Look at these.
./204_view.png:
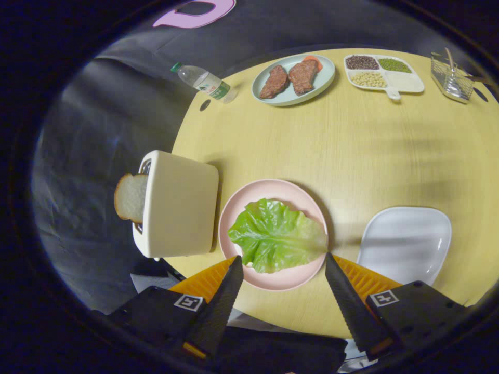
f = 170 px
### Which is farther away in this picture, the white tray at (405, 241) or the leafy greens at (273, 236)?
The leafy greens is more distant.

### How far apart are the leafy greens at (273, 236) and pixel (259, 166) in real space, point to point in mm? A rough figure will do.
156 mm

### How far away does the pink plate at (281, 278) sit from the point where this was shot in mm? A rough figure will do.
It's about 242 mm away.

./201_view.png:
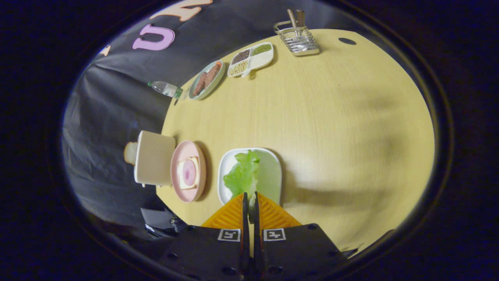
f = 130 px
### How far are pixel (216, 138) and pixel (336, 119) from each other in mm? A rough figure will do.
Just about 276 mm.

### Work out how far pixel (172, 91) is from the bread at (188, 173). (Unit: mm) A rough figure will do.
455 mm

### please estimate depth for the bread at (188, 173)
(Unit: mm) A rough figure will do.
It's about 335 mm away.

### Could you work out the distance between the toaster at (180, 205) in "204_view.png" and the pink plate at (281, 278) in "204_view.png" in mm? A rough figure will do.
I'd say 234 mm.

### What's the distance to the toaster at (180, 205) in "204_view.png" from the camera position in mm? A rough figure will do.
It's roughly 305 mm from the lens.

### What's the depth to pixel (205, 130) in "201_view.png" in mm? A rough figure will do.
Estimated at 361 mm.

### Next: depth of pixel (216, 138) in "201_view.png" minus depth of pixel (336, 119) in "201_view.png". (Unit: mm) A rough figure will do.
Pixel (216, 138) in "201_view.png" is 150 mm farther back.

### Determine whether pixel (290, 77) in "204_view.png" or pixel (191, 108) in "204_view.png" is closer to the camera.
That's pixel (290, 77) in "204_view.png".

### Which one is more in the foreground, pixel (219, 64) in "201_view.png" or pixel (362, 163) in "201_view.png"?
That would be pixel (362, 163) in "201_view.png".

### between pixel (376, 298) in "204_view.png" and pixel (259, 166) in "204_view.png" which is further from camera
Pixel (259, 166) in "204_view.png", it's more distant.

